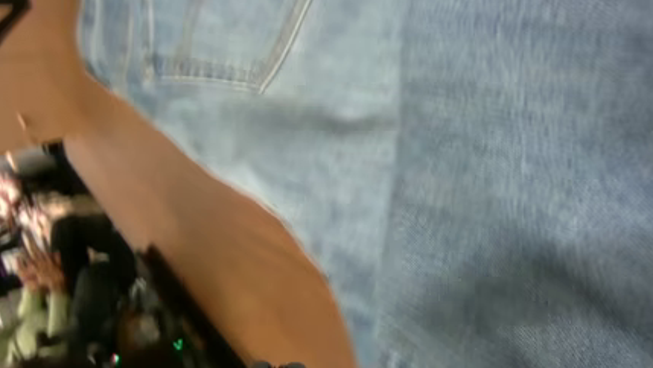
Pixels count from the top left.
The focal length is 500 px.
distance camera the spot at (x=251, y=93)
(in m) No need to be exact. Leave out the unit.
0.24
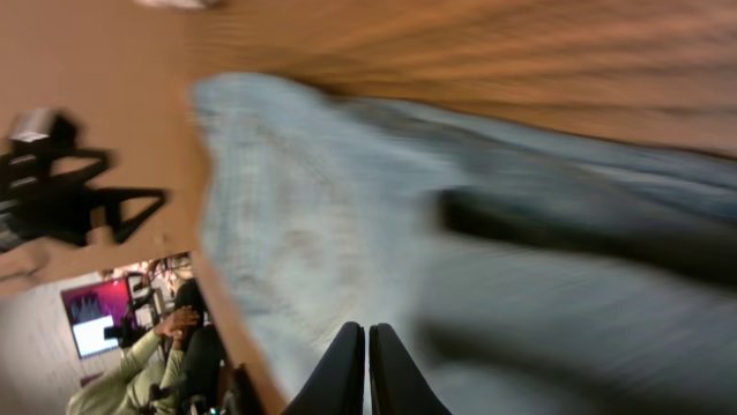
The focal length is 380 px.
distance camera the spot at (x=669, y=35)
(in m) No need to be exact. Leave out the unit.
0.09
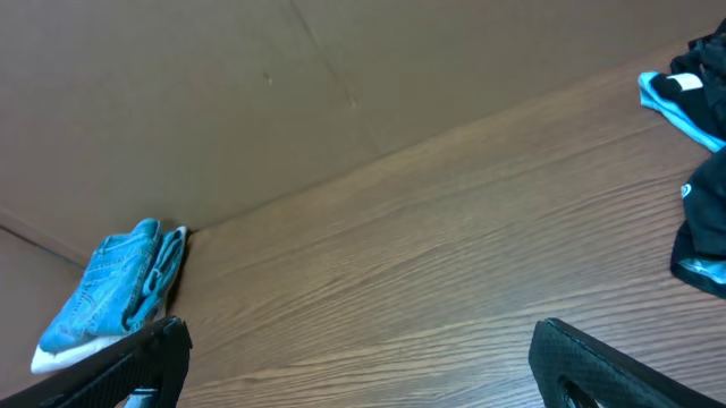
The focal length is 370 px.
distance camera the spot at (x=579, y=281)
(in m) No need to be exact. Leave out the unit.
0.41
